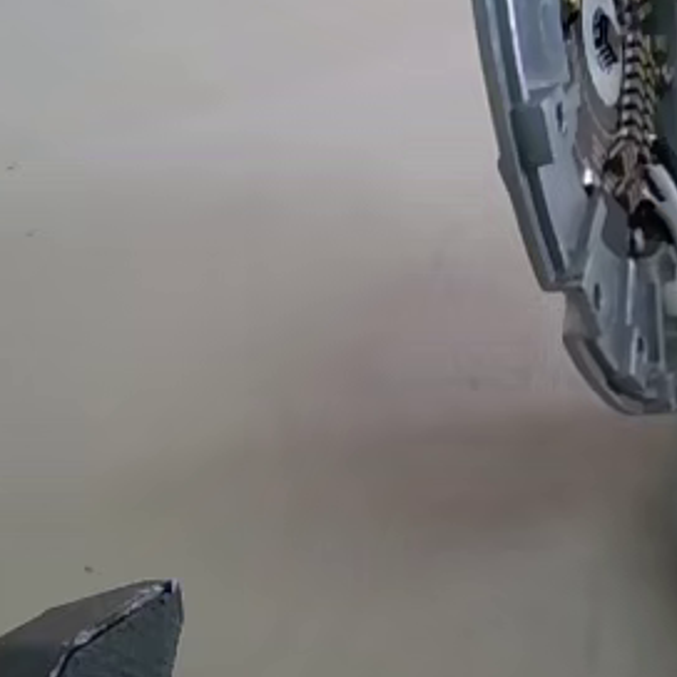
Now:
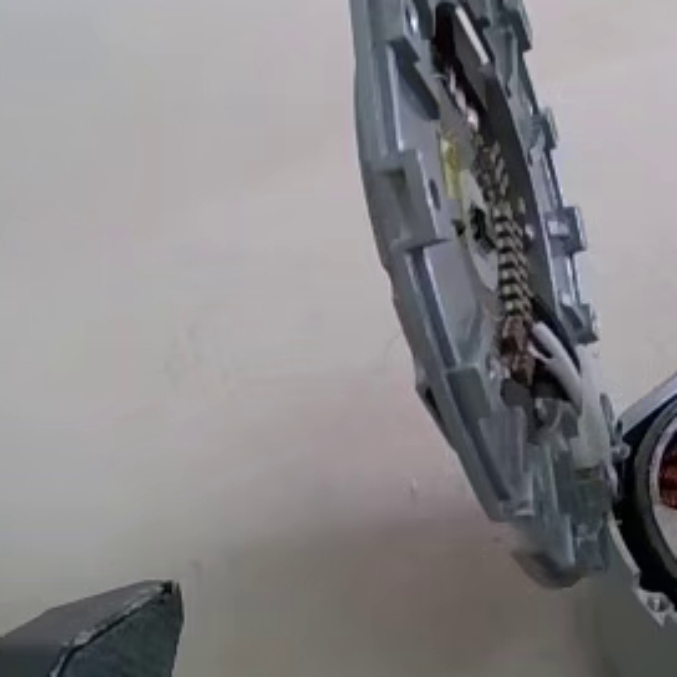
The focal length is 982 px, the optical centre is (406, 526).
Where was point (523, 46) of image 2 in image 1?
out of view
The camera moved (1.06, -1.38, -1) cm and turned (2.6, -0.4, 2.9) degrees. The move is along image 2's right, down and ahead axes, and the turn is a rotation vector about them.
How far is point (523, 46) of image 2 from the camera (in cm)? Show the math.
Same point in image 1: out of view, so can't triangulate
Depth by eye ≈ 14.1 cm
